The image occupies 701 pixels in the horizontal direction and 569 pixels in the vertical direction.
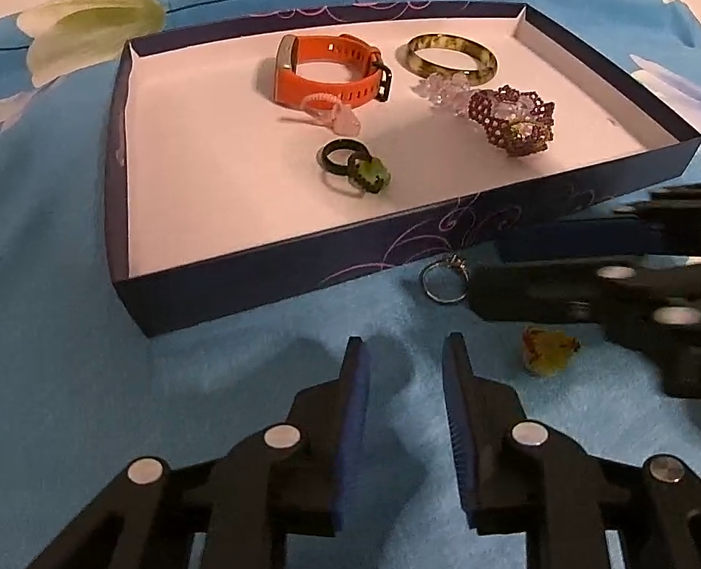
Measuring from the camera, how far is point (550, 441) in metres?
0.074

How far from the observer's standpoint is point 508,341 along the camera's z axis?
0.505ft

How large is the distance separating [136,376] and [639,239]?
0.175m

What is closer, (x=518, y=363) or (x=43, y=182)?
(x=518, y=363)

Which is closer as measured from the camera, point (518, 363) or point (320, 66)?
point (518, 363)

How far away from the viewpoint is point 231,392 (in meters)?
0.139

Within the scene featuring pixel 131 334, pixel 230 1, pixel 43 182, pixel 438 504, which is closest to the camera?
pixel 438 504

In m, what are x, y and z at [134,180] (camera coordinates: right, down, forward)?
(-0.100, -0.045, 0.189)

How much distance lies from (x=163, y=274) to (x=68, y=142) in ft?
0.474

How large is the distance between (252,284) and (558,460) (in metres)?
0.106

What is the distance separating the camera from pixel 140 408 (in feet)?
0.433

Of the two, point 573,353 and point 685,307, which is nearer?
point 685,307

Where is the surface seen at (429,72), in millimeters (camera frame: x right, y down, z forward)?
(46, -127, 250)

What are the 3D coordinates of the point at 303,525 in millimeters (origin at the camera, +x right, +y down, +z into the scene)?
(-9, 42, 72)

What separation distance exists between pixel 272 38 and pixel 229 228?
15.1cm

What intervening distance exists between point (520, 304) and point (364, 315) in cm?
5.5

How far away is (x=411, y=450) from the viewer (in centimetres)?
13.1

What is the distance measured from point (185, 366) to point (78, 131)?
159 millimetres

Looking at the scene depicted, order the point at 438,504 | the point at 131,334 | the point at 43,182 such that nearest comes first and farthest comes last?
the point at 438,504
the point at 131,334
the point at 43,182

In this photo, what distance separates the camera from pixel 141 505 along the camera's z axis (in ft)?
0.214

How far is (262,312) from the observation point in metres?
0.157

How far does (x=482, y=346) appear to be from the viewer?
6.01 inches

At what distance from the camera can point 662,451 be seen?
4.96 inches
